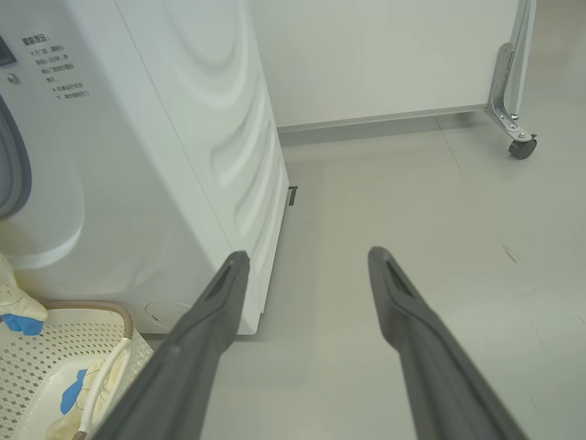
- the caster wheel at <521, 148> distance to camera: 71.2 cm
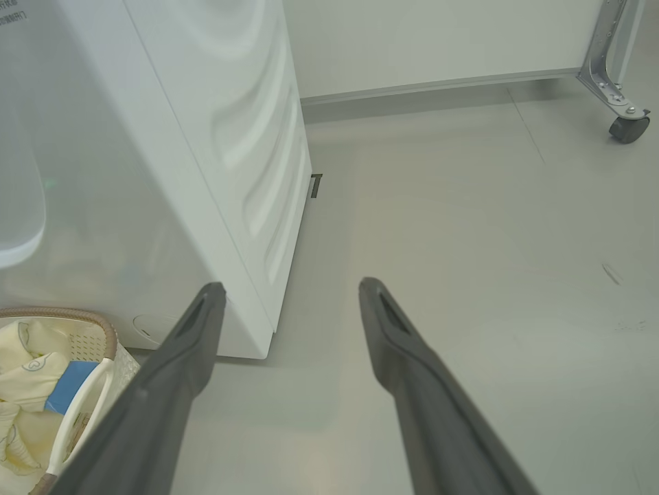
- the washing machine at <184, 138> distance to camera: 25.5 cm
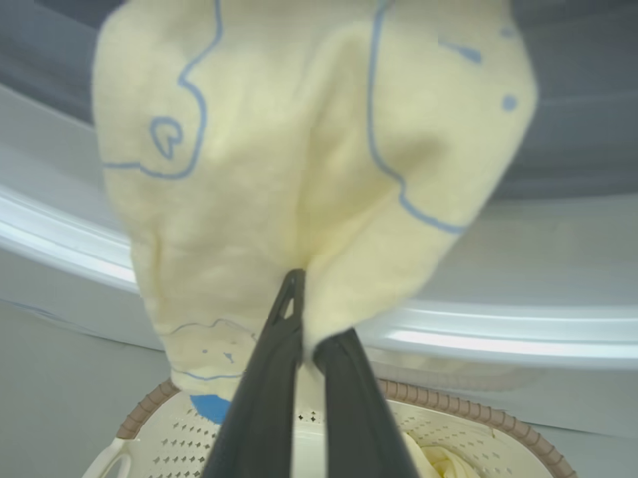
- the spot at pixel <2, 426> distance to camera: 31.1 cm
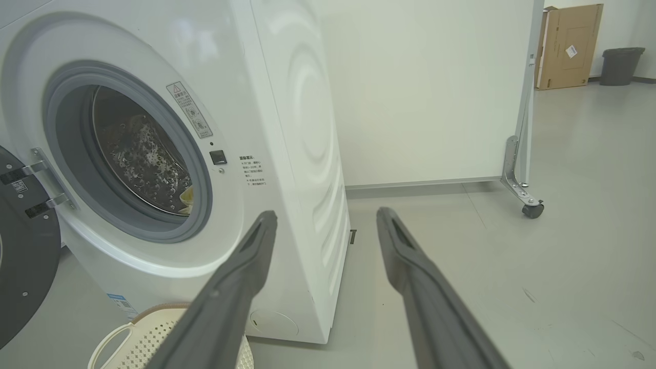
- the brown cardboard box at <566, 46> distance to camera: 178.1 cm
